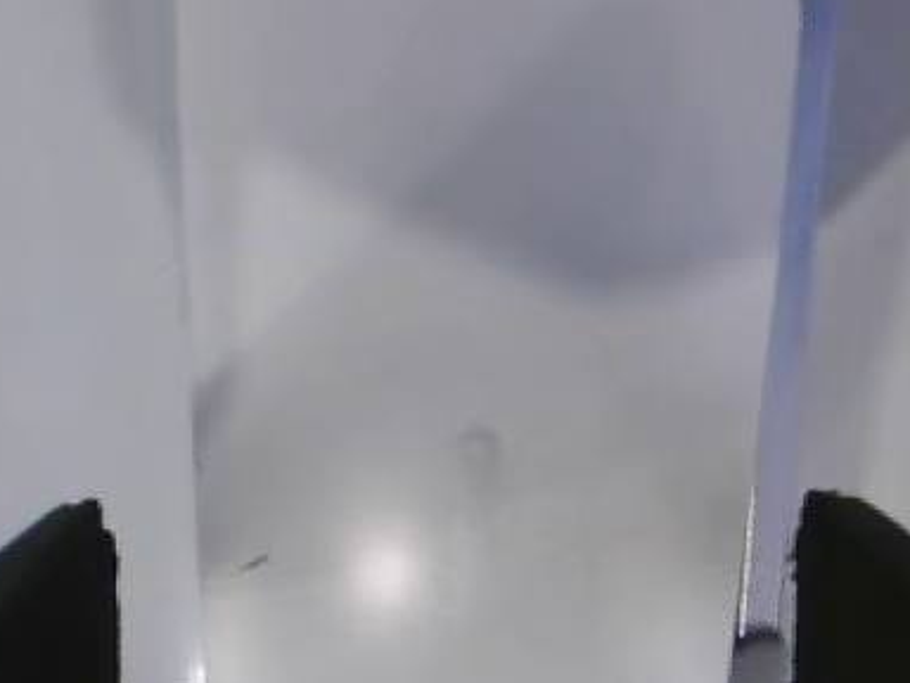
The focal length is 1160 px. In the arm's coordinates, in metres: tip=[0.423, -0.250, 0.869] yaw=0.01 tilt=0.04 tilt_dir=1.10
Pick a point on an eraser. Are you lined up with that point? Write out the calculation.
Eraser: pixel (482, 375)
Going straight down, the gripper lands at: (450, 547)
Error right in the image ≈ 0.003 m
Error up in the image ≈ 0.020 m
Image right, in the arm's axes = (cos(yaw), sin(yaw)) = (cos(0.01), sin(0.01)) = (1.000, 0.010)
Image up, in the arm's axes = (-sin(yaw), cos(yaw)) = (-0.010, 1.000)
Move = error right × image right + error up × image up = 0.003 × (1.000, 0.010) + 0.020 × (-0.010, 1.000) = (0.003, 0.020) m
Target = tip + move = (0.423, -0.250) + (0.003, 0.020) = (0.426, -0.230) m
Distance to move = √(0.003² + 0.020²) = 0.02022 m
Lined up (within 0.02 m)? 0.02022 ≥ 0.02, so no
